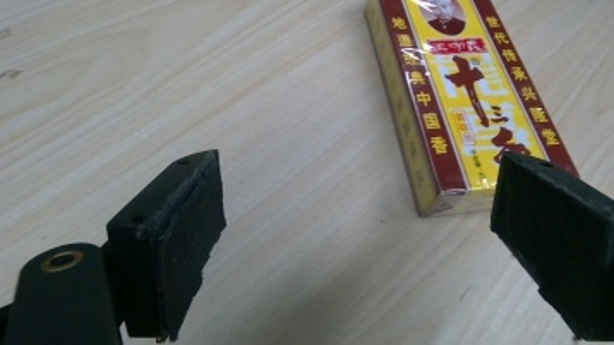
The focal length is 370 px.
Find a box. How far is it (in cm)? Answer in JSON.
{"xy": [470, 115], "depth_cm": 15.4}
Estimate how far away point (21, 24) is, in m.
0.179
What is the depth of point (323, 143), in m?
0.165
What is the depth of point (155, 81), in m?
0.172
